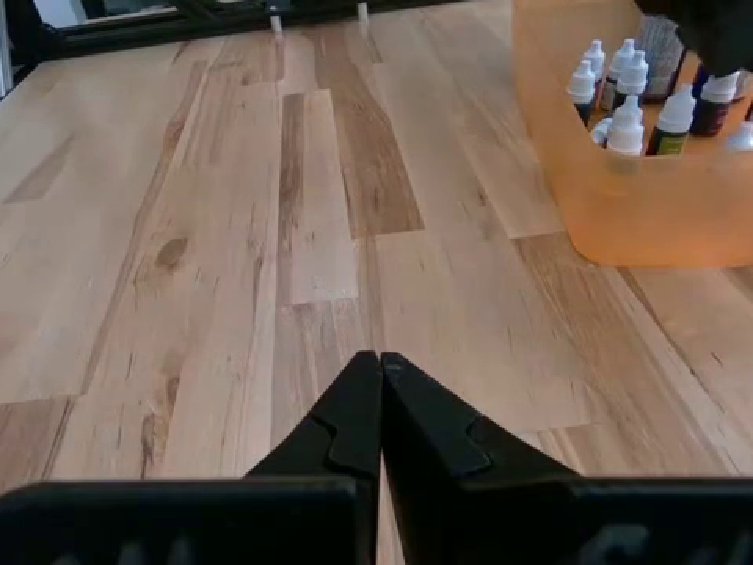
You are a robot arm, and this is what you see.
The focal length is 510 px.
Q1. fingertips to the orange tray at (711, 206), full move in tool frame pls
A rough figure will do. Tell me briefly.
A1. You'd move 16 cm to the right, 1 cm up and 13 cm forward.

